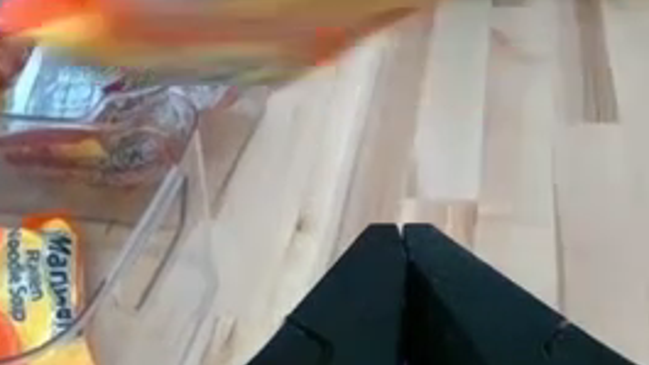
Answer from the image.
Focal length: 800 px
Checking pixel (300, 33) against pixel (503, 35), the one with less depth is pixel (300, 33).
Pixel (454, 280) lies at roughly 9 cm from the camera.
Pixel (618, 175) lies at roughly 49 cm from the camera.
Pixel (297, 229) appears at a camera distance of 48 cm.
